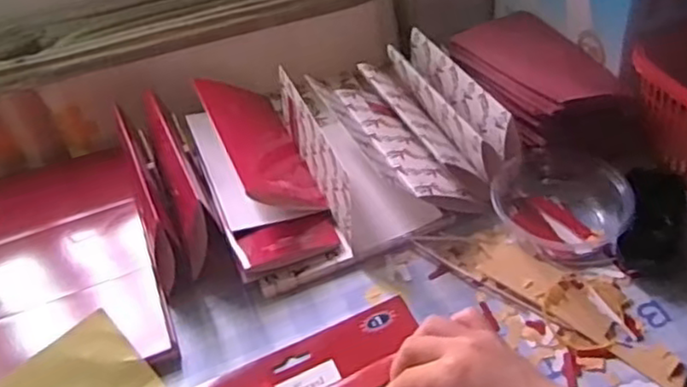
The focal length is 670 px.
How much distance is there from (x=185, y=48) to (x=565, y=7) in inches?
15.09

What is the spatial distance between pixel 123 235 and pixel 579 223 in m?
0.385

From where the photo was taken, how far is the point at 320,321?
0.545 m

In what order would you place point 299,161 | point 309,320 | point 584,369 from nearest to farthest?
point 584,369 < point 309,320 < point 299,161

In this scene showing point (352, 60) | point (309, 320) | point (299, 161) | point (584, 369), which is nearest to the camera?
point (584, 369)

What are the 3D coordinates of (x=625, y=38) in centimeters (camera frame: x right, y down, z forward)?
(25.9, -14.2, 58.5)

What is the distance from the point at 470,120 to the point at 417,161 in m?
0.078

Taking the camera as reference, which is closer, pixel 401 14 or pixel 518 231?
pixel 518 231

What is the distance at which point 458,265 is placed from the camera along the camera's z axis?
1.823 feet

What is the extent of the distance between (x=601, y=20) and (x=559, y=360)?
1.047 ft

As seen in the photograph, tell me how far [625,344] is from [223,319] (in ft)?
1.025

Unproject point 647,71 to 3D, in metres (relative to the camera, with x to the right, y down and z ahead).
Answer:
(0.267, -0.107, 0.561)

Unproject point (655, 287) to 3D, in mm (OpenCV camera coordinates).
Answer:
(248, 75, 516)

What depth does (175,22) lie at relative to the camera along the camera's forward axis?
2.261ft

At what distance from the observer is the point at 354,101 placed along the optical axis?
0.660 m

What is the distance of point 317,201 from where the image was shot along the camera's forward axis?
0.599 m

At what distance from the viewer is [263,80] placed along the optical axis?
0.706m

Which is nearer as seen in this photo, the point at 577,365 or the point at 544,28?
the point at 577,365

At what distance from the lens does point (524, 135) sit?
0.591 meters

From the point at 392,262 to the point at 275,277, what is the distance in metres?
0.097

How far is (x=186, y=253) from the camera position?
581 mm

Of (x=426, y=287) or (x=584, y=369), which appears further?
(x=426, y=287)

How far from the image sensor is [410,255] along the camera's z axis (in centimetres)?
57.4
